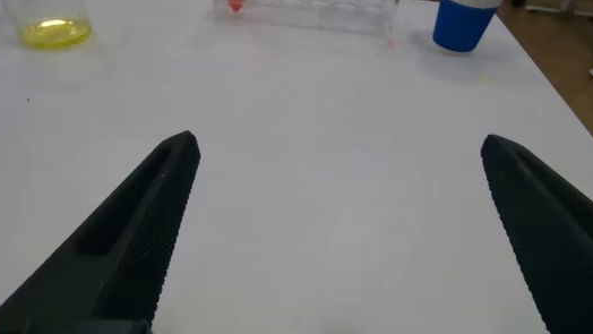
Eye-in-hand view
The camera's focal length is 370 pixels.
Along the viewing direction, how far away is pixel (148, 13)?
50 cm.
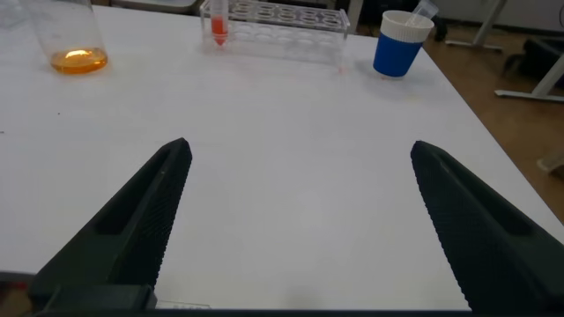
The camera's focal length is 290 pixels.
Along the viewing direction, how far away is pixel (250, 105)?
40 cm.
